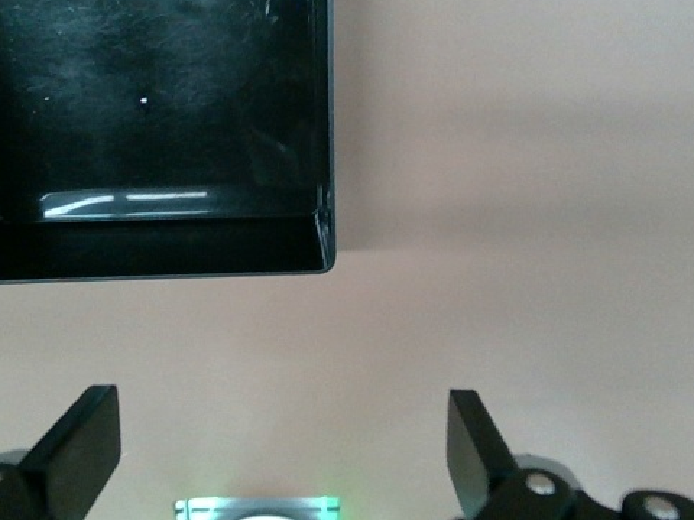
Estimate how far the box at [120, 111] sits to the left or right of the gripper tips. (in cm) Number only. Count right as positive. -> -16.3
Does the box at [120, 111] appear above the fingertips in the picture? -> yes
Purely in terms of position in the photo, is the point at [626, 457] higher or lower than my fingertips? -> lower
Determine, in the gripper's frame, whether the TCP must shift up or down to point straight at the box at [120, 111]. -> up
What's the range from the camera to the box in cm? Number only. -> 48.0
